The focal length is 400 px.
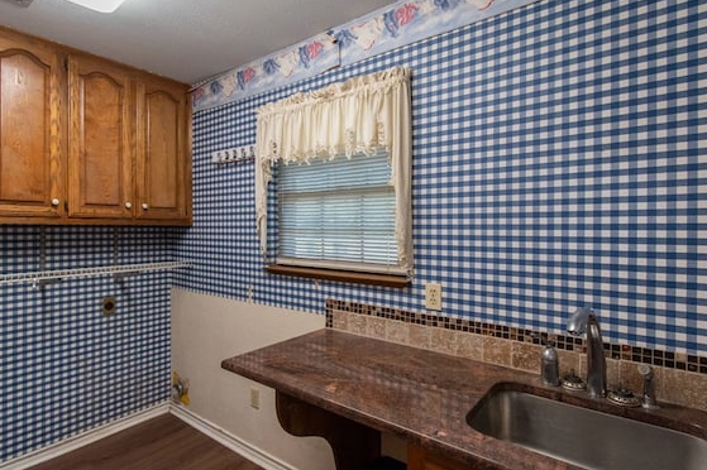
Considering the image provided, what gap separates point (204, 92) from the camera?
2.62 metres

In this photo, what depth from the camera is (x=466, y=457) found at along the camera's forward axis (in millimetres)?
933

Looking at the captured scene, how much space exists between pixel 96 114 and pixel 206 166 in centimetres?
66

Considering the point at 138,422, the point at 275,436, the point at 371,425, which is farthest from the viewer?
the point at 138,422

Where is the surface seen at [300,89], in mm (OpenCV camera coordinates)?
(-281, -763, 2119)

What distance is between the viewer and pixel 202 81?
2.63 m

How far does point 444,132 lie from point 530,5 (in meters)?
0.50

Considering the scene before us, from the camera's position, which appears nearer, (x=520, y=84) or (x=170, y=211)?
(x=520, y=84)

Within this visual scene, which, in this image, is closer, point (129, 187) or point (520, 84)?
point (520, 84)

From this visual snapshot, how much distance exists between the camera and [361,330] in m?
1.86

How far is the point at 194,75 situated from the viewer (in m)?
2.54

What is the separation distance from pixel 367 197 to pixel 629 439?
131 centimetres

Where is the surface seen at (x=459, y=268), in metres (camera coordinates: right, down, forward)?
(0.42, 0.13, 1.61)

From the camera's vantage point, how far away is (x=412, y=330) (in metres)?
1.71

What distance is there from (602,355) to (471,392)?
0.41 meters

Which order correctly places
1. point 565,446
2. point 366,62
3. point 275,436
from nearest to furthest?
1. point 565,446
2. point 366,62
3. point 275,436

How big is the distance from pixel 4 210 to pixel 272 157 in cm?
130

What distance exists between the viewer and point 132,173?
7.75 ft

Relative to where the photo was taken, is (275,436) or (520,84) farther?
(275,436)

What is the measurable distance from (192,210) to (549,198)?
2.19 metres

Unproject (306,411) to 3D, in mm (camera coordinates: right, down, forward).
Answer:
(-191, 712, 1609)

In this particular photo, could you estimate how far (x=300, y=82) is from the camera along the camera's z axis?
212 cm

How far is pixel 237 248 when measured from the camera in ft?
7.95
